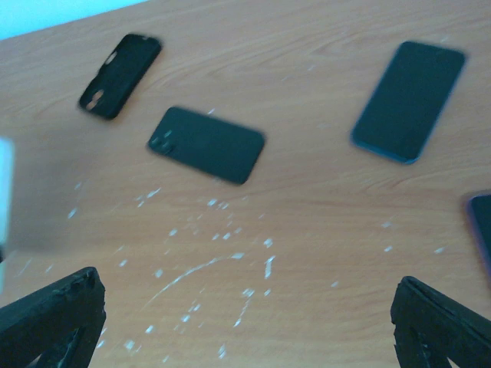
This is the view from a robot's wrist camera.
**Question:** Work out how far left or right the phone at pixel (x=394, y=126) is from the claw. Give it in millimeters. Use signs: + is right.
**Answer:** 154

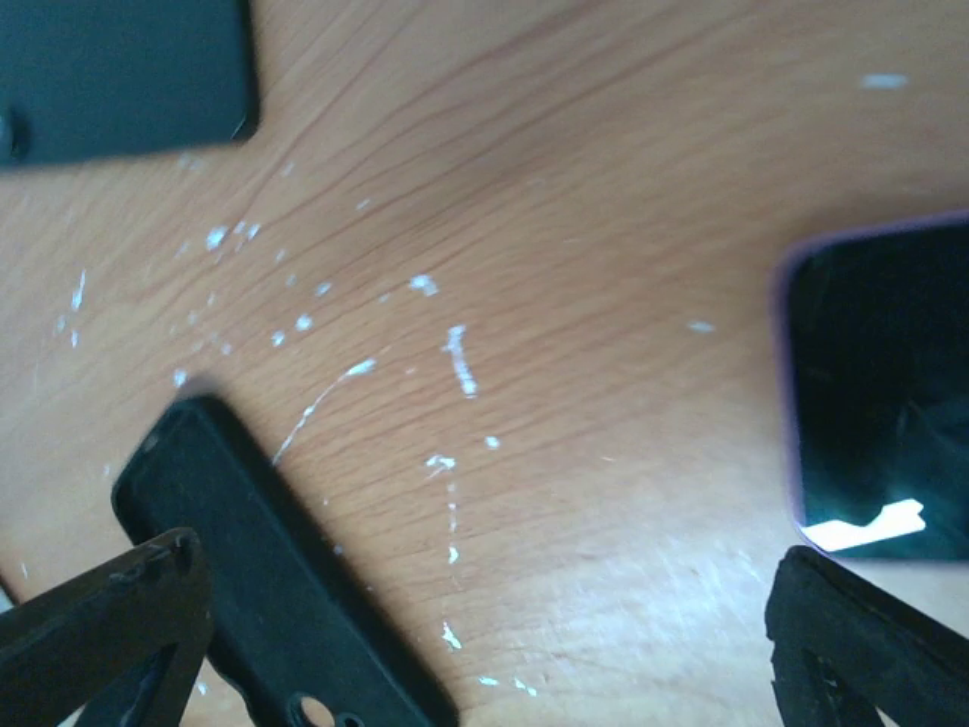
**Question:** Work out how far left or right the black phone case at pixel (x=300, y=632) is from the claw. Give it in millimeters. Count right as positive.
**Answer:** -67

